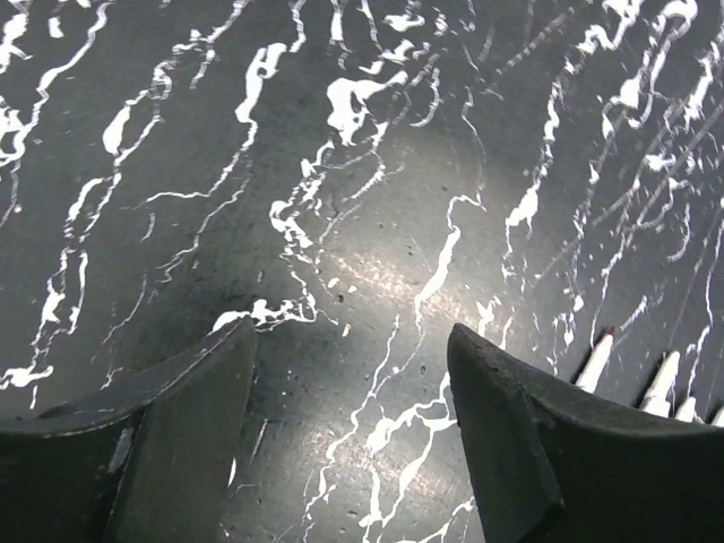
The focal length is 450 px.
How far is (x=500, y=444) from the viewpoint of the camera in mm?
77

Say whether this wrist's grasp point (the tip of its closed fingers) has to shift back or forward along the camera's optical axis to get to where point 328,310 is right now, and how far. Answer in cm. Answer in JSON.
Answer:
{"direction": "forward", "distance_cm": 10.4}

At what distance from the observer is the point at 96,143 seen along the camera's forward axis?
240 mm

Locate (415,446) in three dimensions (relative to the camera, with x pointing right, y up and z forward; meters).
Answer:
(0.036, -0.100, 0.257)

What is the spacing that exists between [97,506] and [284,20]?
0.27 m

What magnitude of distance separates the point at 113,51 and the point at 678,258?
0.37m

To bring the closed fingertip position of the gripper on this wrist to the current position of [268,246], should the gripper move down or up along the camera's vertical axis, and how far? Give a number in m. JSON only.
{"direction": "up", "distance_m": 0.035}

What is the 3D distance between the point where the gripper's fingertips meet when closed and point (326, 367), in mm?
109

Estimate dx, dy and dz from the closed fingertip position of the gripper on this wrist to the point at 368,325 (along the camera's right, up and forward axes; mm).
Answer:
(10, -10, 107)

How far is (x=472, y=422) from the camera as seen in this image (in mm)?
96

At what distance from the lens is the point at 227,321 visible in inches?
9.66

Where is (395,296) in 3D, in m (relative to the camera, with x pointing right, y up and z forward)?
(0.024, -0.013, 0.259)

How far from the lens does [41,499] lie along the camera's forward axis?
4.9 centimetres

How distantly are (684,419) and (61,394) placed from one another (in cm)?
36.6

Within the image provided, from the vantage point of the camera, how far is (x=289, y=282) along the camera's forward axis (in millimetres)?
251

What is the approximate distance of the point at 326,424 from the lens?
25.0cm

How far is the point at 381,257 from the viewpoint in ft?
0.85

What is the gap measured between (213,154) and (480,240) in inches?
6.44

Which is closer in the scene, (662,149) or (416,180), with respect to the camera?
(416,180)

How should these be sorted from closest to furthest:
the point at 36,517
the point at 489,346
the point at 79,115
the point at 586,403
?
the point at 36,517 → the point at 586,403 → the point at 489,346 → the point at 79,115

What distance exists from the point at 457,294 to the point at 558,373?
3.19 inches

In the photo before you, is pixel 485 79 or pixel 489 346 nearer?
pixel 489 346

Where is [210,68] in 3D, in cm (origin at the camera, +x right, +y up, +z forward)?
(-8.1, 11.7, 25.1)

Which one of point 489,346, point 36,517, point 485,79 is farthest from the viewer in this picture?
point 485,79

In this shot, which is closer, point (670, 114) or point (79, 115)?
point (79, 115)

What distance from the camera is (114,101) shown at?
0.796 feet

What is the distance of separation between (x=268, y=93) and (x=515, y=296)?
0.621ft
